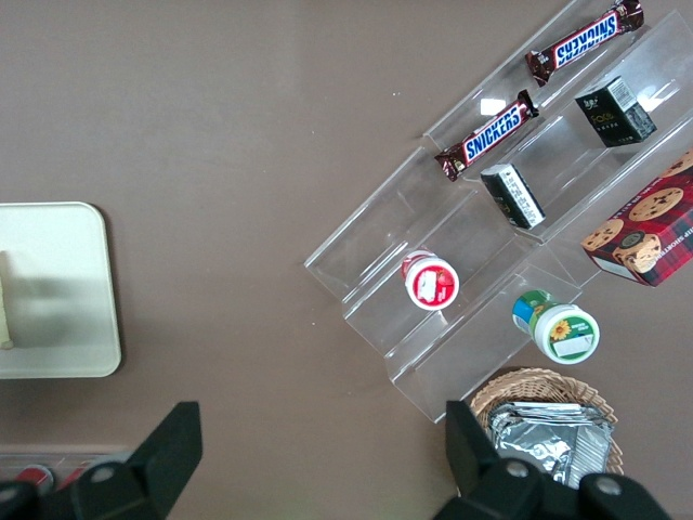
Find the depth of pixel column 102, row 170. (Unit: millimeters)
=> It's roughly 592 mm from the lens.
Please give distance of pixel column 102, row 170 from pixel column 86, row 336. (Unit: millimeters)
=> Estimated: 243 mm.
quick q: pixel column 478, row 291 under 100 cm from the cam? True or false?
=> True
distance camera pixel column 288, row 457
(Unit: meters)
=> I'd estimate 0.662 m.
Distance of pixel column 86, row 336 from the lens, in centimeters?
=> Estimated at 63.4 cm.
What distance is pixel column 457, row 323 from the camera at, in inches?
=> Maybe 20.9 in.
